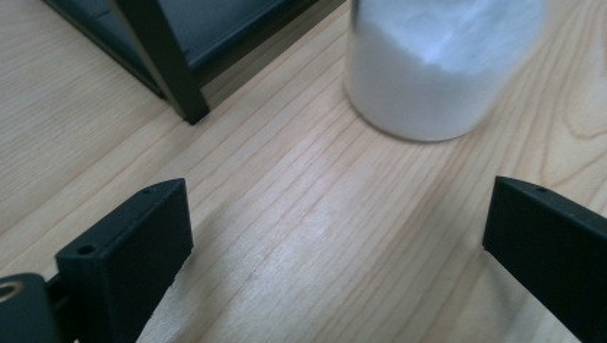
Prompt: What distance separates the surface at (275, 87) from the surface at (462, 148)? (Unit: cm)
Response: Estimated: 8.1 cm.

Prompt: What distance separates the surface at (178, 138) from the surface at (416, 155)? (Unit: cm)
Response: Estimated: 9.4 cm.

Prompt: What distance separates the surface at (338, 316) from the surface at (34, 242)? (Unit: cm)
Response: Estimated: 10.6 cm.

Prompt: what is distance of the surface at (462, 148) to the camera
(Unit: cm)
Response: Looks like 12.4 cm.

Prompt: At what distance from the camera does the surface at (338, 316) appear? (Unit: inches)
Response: The depth is 3.8 in.

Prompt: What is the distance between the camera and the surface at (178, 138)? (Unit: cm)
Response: Depth: 12.6 cm.

